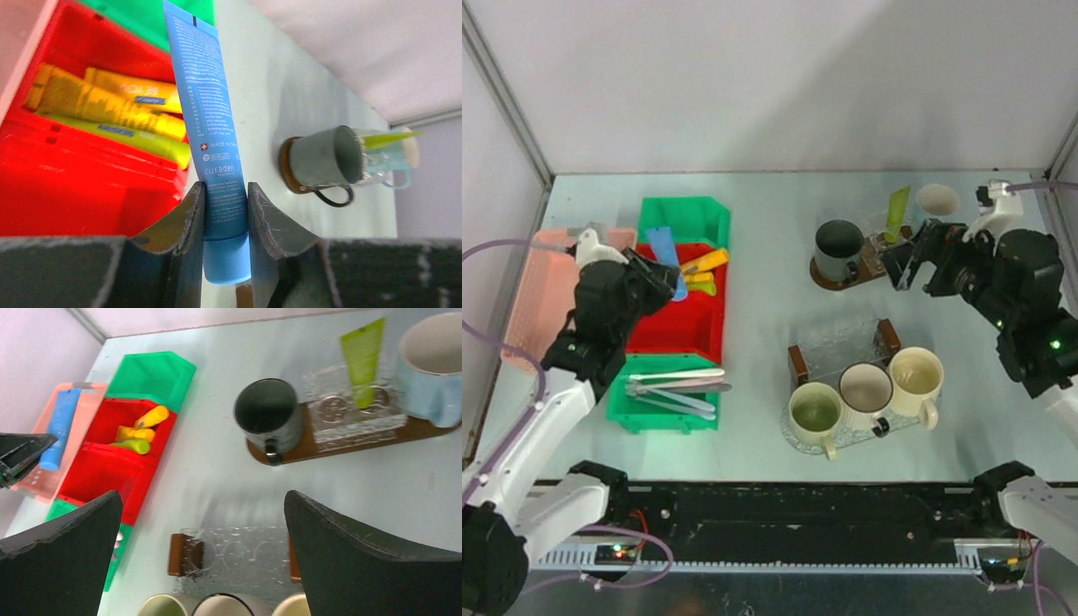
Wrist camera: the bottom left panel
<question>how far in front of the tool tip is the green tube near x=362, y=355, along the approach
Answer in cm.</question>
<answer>Approx. 21.5 centimeters.</answer>
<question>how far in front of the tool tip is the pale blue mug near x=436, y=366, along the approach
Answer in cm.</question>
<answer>Approx. 23.3 centimeters.</answer>
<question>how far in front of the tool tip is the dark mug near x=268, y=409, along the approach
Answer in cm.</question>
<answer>Approx. 26.8 centimeters.</answer>
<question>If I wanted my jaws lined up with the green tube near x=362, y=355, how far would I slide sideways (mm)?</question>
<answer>Right by 184 millimeters.</answer>
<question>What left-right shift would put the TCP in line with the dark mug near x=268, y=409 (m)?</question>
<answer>Right by 0.106 meters.</answer>
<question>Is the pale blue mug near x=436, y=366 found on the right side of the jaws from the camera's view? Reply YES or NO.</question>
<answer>YES.</answer>
